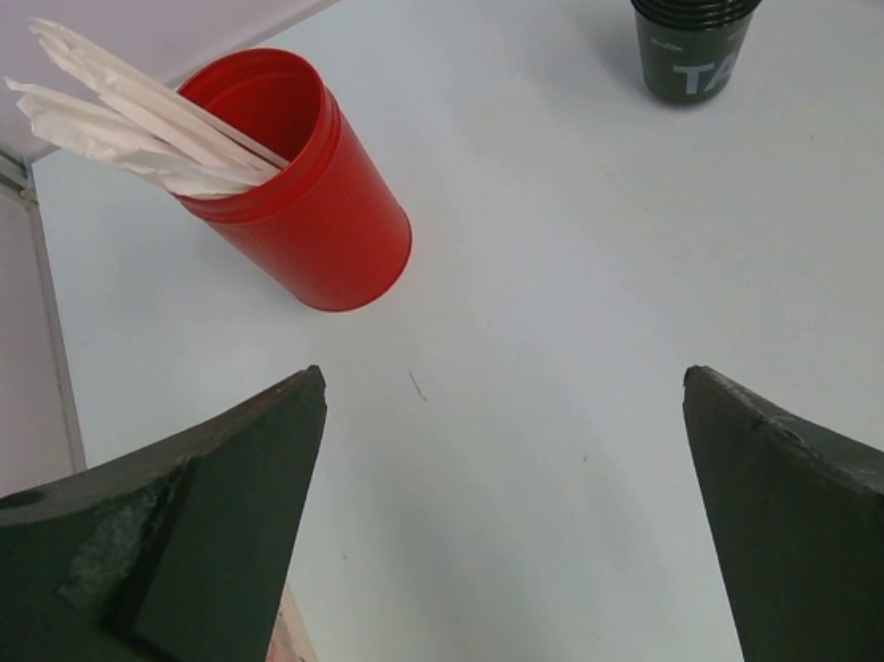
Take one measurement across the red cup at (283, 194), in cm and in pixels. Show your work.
Physical size ≈ 18.1 cm
Endpoints: (205, 67), (353, 308)
Size in the image = √((353 - 205)² + (308 - 67)²) = 283 px
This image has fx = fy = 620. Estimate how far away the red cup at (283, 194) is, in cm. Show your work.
Depth = focal length · physical size / size in the image = 620 · 18.1 / 283 = 39.7 cm
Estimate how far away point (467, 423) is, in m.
0.41
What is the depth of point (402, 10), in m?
0.57
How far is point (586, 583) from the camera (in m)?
0.36
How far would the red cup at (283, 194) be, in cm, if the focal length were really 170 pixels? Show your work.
Depth = focal length · physical size / size in the image = 170 · 18.1 / 283 = 10.9 cm
